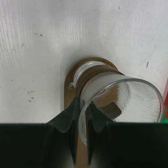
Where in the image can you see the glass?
(128, 100)

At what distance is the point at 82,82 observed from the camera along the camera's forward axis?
0.163m

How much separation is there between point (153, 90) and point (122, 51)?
13.4 cm

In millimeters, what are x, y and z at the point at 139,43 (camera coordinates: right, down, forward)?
(104, -77, 256)

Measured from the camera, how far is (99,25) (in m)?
0.227

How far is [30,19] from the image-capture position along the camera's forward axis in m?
0.200

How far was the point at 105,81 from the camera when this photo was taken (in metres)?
0.131

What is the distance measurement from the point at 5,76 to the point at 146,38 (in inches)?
10.09

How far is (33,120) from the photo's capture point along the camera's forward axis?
26.0cm

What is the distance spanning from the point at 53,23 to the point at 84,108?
0.154 m

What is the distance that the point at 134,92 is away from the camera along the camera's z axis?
0.524ft

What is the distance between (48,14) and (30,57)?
0.072 meters

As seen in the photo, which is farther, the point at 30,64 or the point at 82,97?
the point at 30,64

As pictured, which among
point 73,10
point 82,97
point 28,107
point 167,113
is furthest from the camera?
point 167,113

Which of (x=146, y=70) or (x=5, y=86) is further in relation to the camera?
(x=146, y=70)

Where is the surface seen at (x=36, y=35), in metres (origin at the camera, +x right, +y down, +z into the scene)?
(-0.073, -0.074, 0.210)

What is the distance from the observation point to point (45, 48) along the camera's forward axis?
0.220m

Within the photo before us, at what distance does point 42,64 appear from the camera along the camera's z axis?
0.746 feet
